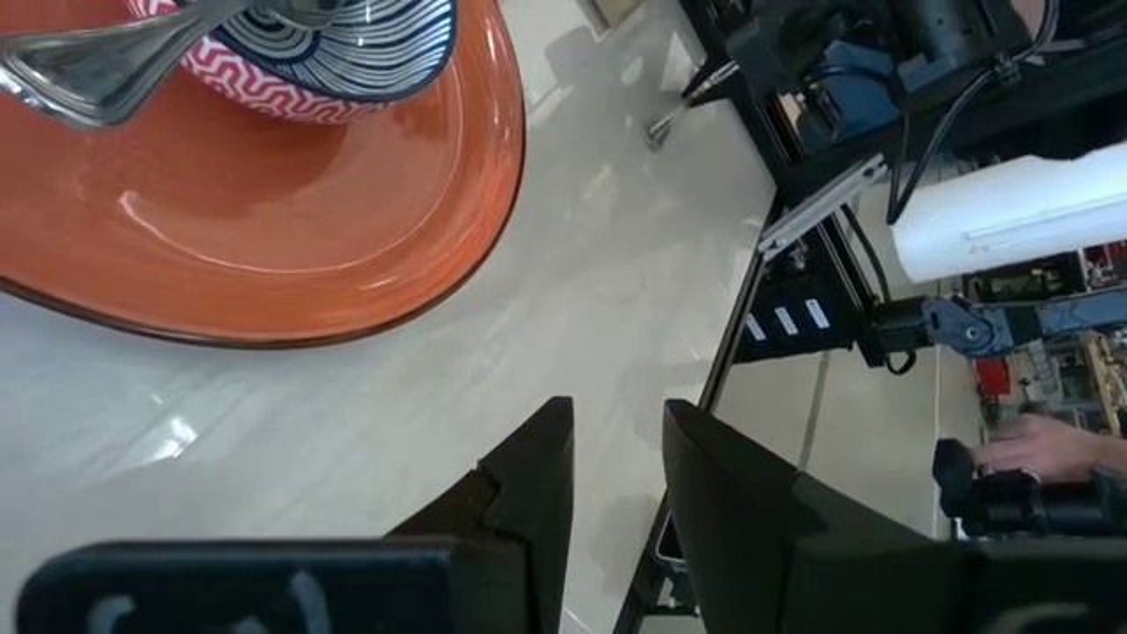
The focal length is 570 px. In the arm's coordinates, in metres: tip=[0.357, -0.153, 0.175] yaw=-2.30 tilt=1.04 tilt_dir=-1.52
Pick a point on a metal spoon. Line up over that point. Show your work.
Metal spoon: at (83, 73)
Spot straight below the gripper: (256, 459)
Gap right in the image ≈ -0.082 m
Gap up in the image ≈ 0.070 m
Image right, in the arm's axes = (cos(yaw), sin(yaw)) = (cos(-2.30), sin(-2.30)) = (-0.666, -0.746)
Image up, in the arm's axes = (-sin(yaw), cos(yaw)) = (0.746, -0.666)
Move = gap right × image right + gap up × image up = -0.082 × (-0.666, -0.746) + 0.070 × (0.746, -0.666) = (0.107, 0.015) m
New position = tip + move = (0.357, -0.153) + (0.107, 0.015) = (0.464, -0.138) m
Length of the move = √(0.107² + 0.015²) = 0.108 m
Already lined up (within 0.02 m)? 0.108 ≥ 0.02, so no
